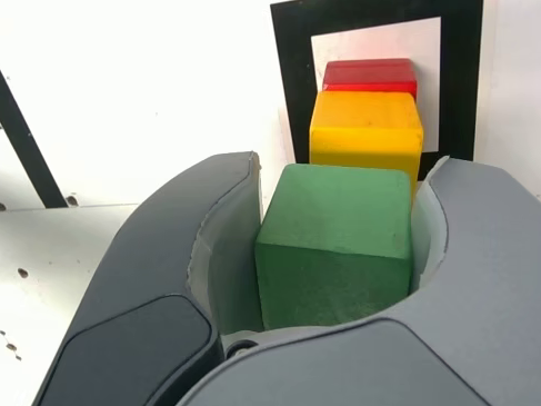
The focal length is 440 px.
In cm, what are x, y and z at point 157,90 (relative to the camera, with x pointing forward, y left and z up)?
(24.6, 6.5, 6.4)

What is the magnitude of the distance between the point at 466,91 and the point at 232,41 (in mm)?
121

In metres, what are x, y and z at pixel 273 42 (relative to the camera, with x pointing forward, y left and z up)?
(0.221, -0.002, 0.082)

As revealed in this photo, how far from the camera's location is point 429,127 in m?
0.231

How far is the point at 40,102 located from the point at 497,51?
25.7 cm

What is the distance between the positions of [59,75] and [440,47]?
211 millimetres

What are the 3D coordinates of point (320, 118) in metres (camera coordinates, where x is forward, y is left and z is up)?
(0.164, -0.019, 0.032)

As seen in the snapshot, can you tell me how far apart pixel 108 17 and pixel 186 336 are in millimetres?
213

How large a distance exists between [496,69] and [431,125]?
3.9 cm

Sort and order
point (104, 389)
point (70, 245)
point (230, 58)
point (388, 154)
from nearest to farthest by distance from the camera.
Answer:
1. point (104, 389)
2. point (388, 154)
3. point (230, 58)
4. point (70, 245)

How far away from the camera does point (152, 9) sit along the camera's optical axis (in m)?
0.221

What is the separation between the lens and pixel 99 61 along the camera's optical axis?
0.794 feet

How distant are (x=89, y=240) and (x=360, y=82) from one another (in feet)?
0.771

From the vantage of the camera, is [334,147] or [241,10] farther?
[241,10]

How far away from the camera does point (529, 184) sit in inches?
9.41

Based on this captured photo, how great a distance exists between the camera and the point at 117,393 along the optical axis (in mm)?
61

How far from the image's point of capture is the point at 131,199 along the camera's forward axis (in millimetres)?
293

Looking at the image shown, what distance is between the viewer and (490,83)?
8.44 inches

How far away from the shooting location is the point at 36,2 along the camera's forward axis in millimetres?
229

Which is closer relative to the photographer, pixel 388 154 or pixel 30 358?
pixel 388 154

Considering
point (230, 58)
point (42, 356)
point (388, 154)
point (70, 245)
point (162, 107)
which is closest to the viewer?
point (388, 154)

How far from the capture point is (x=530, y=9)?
0.637ft

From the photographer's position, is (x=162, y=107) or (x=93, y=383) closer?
(x=93, y=383)
